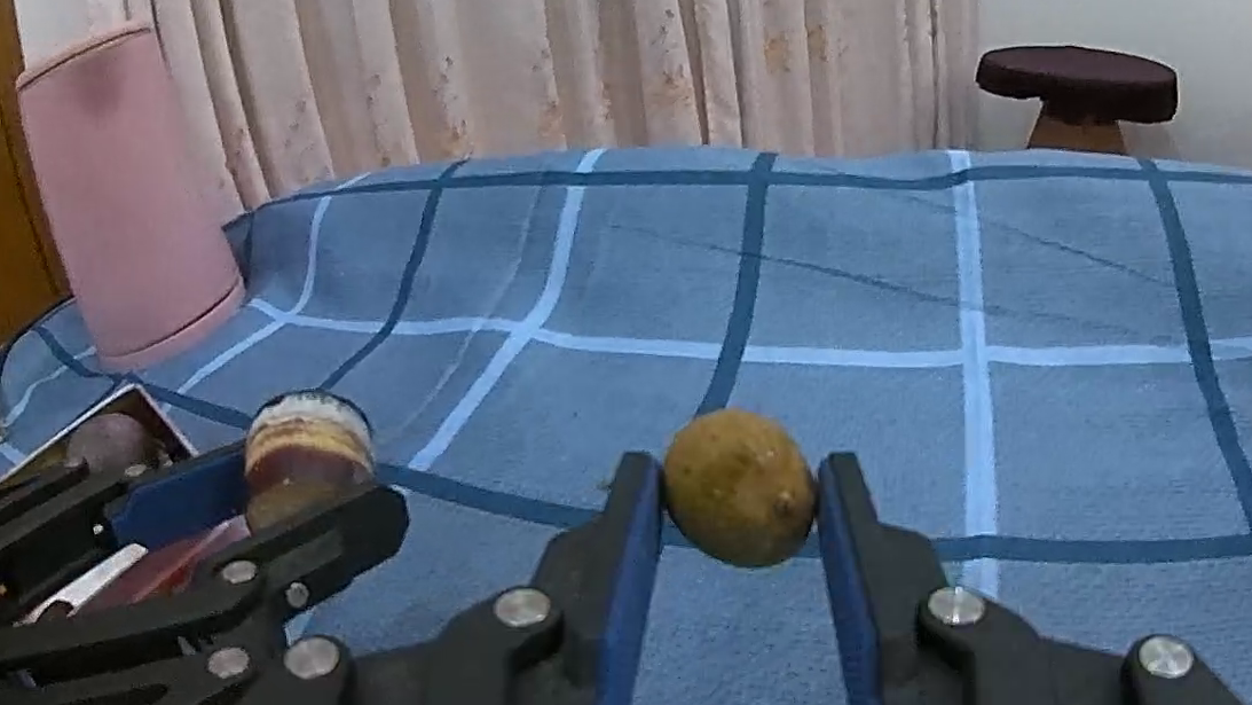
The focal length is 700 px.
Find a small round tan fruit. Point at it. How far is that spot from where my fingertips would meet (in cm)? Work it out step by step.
Where the fingertips would meet: pixel (737, 492), depth ≈ 12.9 cm
Small round tan fruit: pixel (738, 478), depth ≈ 11.2 cm
Ahead = object depth - fingertip depth = 11.2 - 12.9 = -1.7 cm
Right of the fingertips ≈ 0.0 cm
Down from the fingertips ≈ -0.7 cm
Straight-line distance = √(ahead² + right² + down²) = √((-1.7)² + 0.0² + (-0.7)²) = 1.8 cm
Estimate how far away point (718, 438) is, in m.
0.117
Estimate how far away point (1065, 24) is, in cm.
212.0
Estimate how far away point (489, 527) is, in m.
0.226
